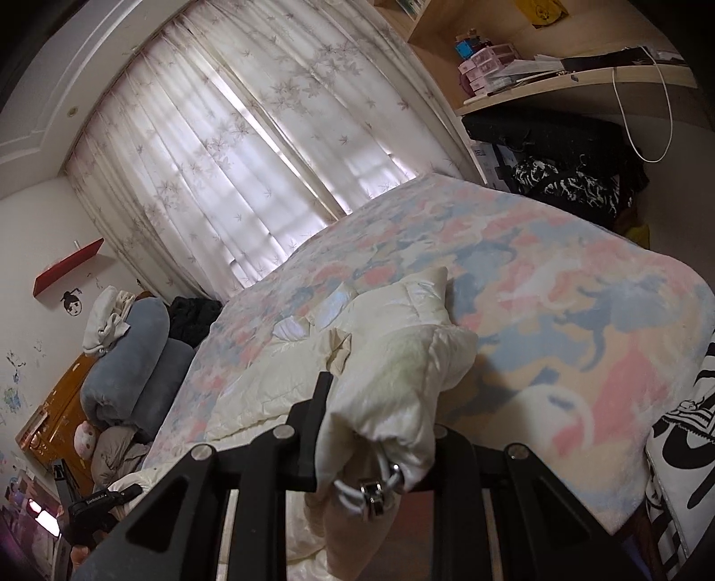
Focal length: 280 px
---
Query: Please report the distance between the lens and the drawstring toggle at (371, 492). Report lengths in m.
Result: ~0.07 meters
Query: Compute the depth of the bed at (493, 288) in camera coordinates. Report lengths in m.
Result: ~0.41 meters
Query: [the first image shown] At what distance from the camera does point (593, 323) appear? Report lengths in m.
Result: ~0.23 meters
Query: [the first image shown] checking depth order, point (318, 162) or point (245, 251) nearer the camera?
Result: point (318, 162)
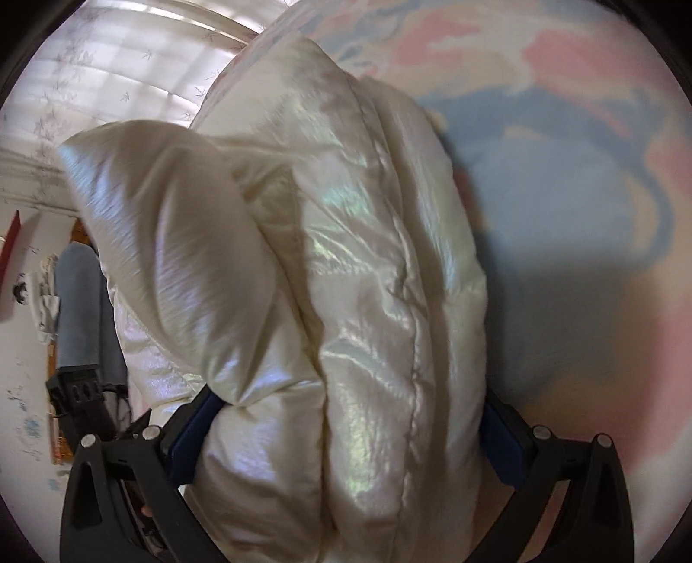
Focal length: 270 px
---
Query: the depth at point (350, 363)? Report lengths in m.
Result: ~0.08 meters
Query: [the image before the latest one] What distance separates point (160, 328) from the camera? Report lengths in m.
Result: ~1.07 meters
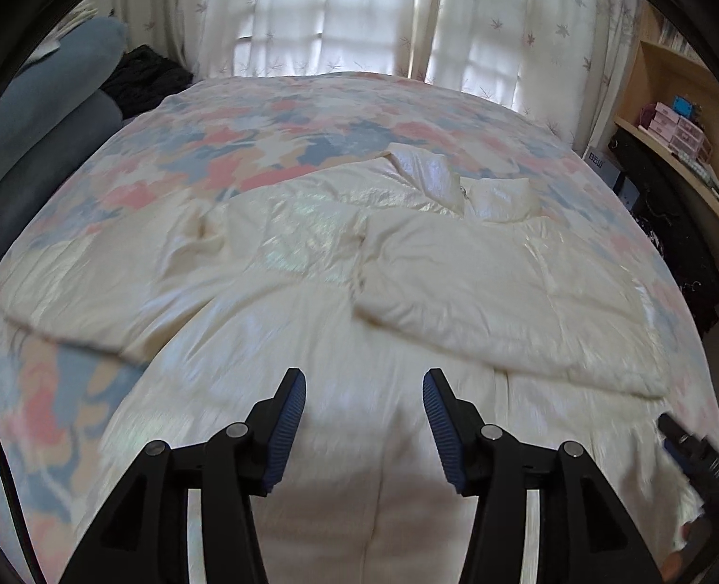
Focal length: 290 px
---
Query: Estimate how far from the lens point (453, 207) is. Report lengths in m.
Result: ~0.32 meters
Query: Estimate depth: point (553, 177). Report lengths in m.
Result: ~0.51 meters
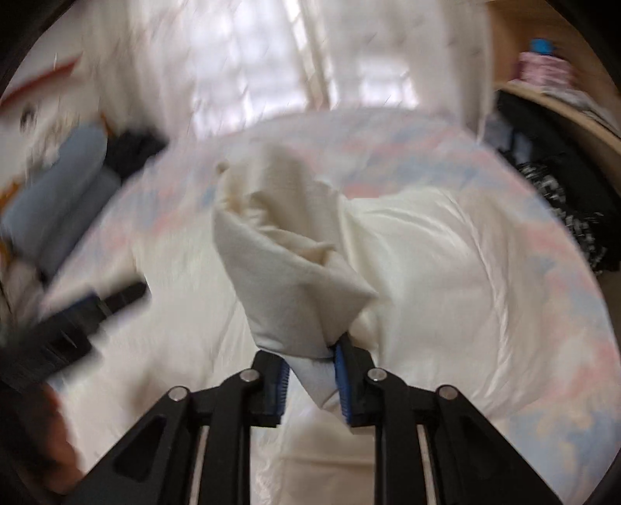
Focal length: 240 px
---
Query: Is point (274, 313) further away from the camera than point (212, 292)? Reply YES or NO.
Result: NO
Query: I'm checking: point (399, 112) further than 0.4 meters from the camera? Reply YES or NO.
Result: YES
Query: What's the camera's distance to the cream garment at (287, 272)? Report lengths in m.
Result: ~0.09 meters
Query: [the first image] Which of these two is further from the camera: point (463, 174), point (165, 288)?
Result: point (165, 288)
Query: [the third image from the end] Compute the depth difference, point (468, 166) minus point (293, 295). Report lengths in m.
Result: ~0.02 meters
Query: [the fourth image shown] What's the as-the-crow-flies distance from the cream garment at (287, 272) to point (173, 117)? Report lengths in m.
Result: ~1.53 meters
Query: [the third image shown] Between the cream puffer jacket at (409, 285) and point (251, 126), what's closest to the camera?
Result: the cream puffer jacket at (409, 285)
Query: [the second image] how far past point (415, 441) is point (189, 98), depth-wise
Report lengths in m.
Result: ~0.74 meters
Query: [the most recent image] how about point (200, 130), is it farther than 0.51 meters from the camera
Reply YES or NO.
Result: YES
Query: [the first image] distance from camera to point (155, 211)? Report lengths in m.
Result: ~1.35 meters
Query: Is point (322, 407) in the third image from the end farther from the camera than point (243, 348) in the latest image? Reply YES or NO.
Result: NO
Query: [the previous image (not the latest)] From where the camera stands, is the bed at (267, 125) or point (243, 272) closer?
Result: point (243, 272)
